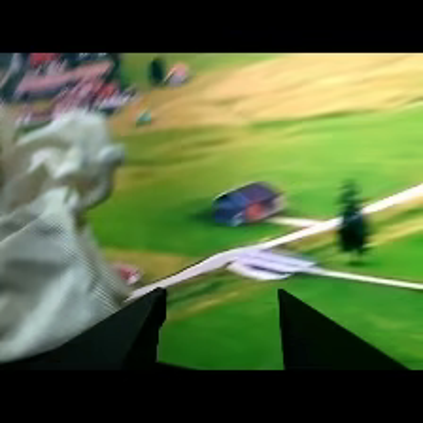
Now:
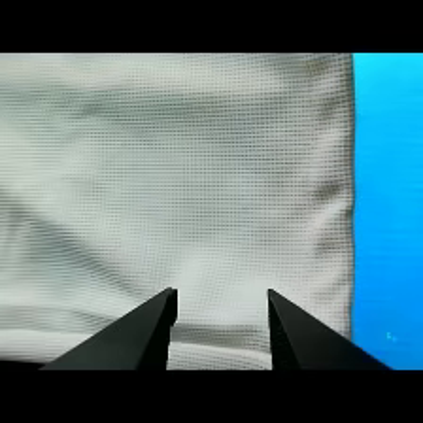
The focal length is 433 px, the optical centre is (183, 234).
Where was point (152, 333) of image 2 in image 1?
on the gripper
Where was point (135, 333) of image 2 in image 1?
on the gripper
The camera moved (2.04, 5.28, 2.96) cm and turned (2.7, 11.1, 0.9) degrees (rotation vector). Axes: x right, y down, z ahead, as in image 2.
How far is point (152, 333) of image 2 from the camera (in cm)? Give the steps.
In image 1: it moves with the camera, so can't triangulate
Depth by eye: about 12.9 cm
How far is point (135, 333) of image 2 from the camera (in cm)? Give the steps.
In image 1: it moves with the camera, so can't triangulate
Depth by eye: about 12.4 cm
